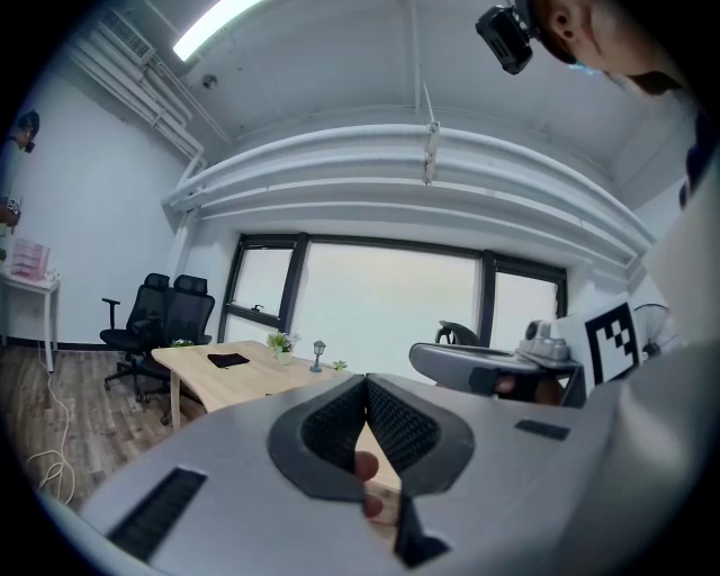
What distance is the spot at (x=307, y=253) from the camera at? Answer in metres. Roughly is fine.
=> 1.6 meters
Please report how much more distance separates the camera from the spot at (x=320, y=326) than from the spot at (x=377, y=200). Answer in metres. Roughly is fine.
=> 0.3 meters
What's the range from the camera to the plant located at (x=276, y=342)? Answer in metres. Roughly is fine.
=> 0.9 meters
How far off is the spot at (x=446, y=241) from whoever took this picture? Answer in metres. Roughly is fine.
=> 1.2 meters
